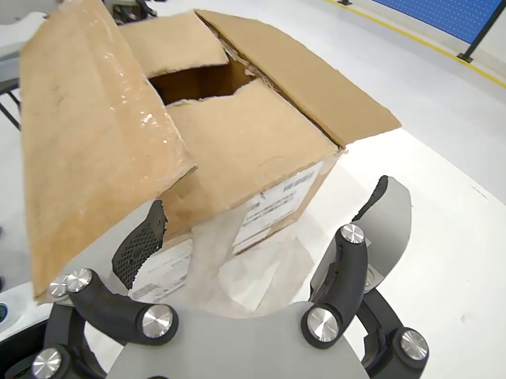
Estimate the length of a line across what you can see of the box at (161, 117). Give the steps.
Physical size ≈ 33.4 cm
Edge pixels: (23, 147), (346, 79)
Size in the image = sqrt((346 - 23)^2 + (147 - 79)^2) = 330 px
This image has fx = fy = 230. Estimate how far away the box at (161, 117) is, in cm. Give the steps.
Distance = focal length * physical size / size in the image = 230 * 33.4 / 330 = 23.3 cm
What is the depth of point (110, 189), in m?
0.151
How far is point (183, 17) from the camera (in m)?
0.322
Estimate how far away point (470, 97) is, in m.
1.595
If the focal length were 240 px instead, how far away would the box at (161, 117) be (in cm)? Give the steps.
Distance = focal length * physical size / size in the image = 240 * 33.4 / 330 = 24.3 cm
